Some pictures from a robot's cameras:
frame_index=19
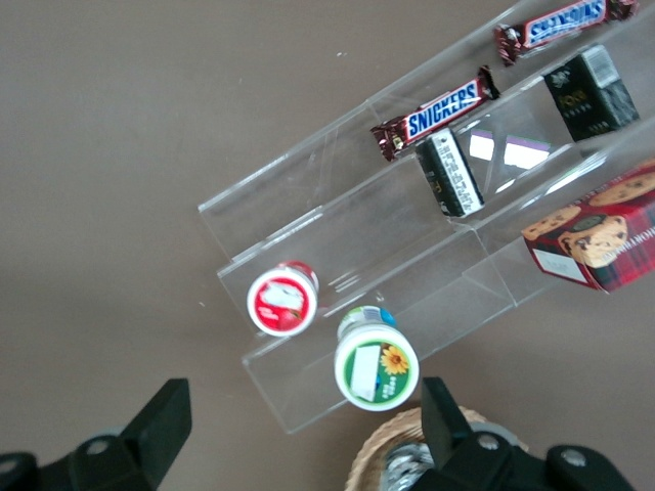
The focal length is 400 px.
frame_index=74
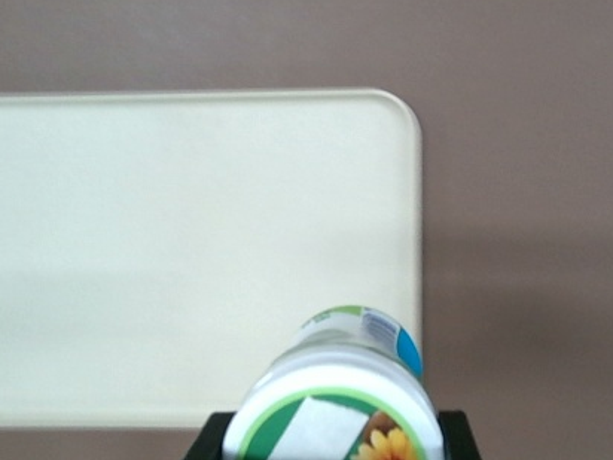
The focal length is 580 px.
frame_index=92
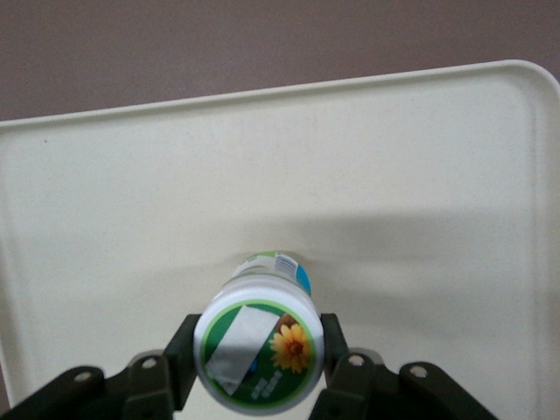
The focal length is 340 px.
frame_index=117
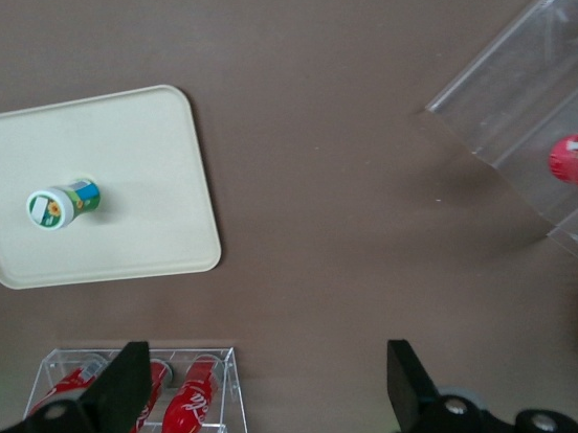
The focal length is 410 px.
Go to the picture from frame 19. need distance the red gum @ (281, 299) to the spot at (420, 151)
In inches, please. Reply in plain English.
7.2 inches or so.
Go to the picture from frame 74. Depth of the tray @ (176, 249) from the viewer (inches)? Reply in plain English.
Close to 18.4 inches.
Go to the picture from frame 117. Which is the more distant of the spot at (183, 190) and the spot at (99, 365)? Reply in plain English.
Probably the spot at (99, 365).
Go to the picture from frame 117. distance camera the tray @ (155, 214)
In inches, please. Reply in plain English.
23.1 inches or so.
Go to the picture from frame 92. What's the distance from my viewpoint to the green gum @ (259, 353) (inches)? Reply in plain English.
Approximately 5.3 inches.
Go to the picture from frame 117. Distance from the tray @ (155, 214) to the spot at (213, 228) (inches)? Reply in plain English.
Approximately 3.4 inches.
